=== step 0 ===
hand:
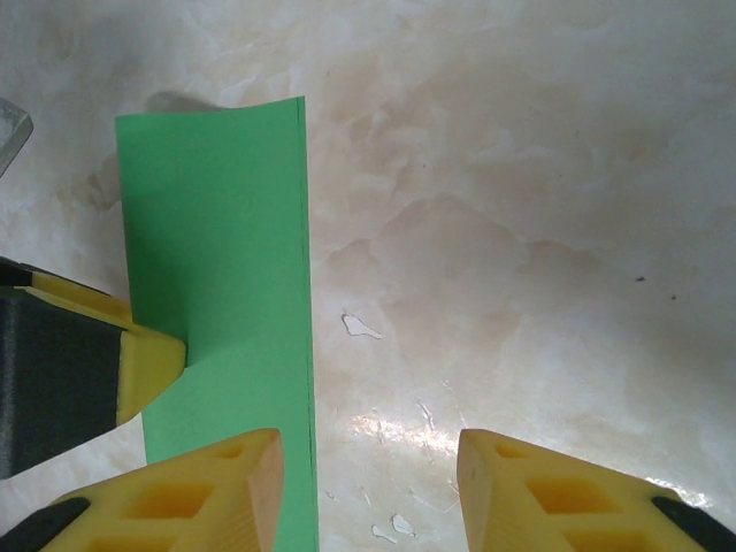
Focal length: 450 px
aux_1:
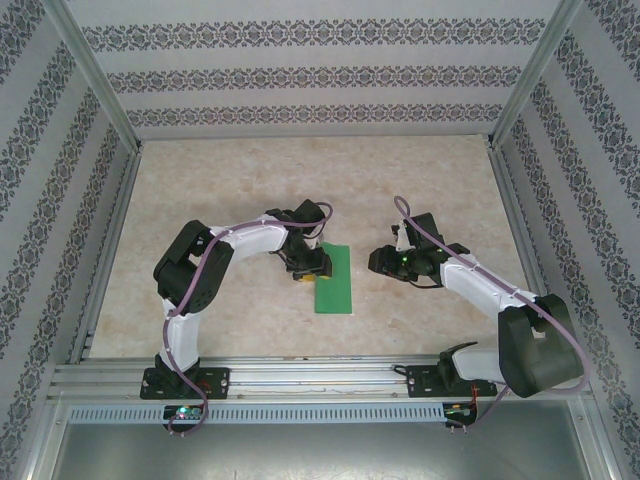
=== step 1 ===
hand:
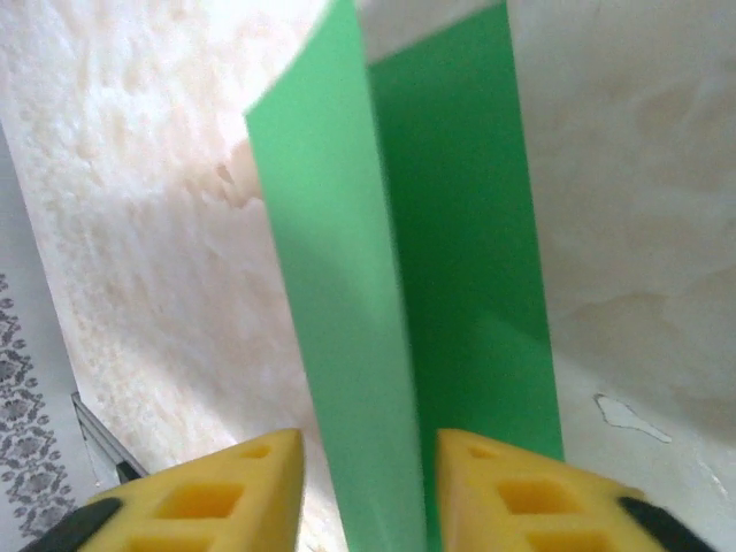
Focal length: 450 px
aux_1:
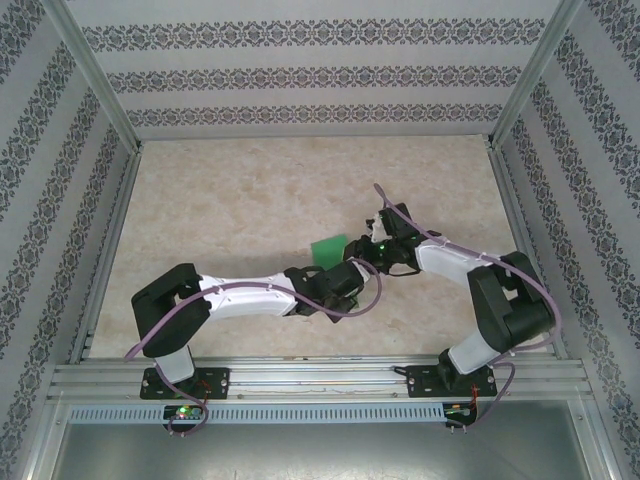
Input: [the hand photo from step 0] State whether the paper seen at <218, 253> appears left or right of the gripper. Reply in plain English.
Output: Left.
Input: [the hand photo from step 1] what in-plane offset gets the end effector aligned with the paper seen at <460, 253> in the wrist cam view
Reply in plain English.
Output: Shift 0.025 meters to the right and 0.025 meters up.
